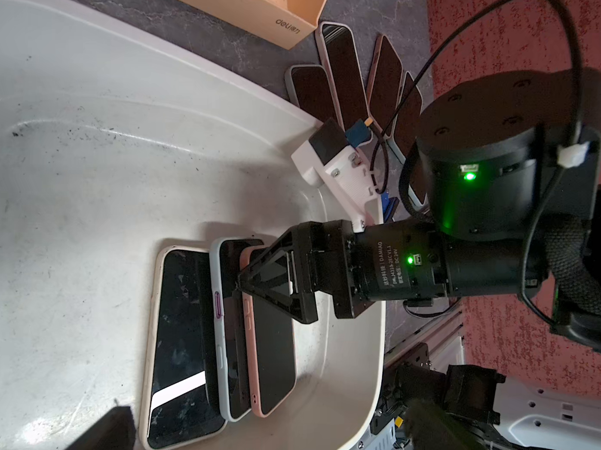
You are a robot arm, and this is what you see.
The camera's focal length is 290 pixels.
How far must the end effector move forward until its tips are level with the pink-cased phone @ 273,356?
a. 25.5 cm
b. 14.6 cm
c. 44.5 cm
b

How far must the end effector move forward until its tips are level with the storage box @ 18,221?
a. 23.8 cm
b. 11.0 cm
b

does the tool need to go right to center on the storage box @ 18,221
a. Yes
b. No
b

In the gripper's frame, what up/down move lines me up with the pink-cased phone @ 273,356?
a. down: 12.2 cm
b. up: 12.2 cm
a

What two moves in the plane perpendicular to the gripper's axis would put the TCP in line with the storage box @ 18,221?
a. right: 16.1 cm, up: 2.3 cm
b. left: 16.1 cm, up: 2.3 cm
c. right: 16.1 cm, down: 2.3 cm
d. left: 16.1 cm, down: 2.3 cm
b

